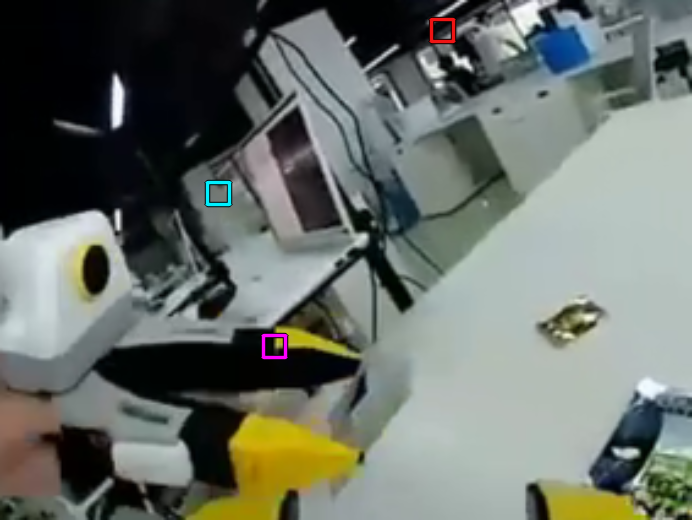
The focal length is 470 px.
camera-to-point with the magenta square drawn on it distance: 235 millimeters
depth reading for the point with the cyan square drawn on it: 5142 millimeters
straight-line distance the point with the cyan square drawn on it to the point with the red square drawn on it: 3085 millimeters
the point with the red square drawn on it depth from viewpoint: 4774 millimeters
